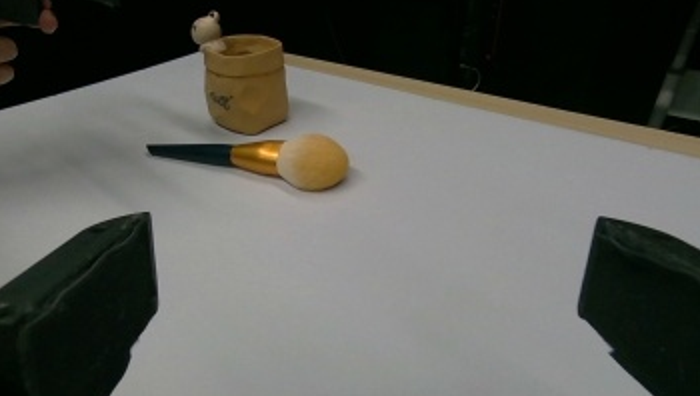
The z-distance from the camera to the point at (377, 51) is 178.7 cm.
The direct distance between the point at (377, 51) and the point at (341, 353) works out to 171.9 cm.
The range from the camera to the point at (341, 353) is 21.2 cm.
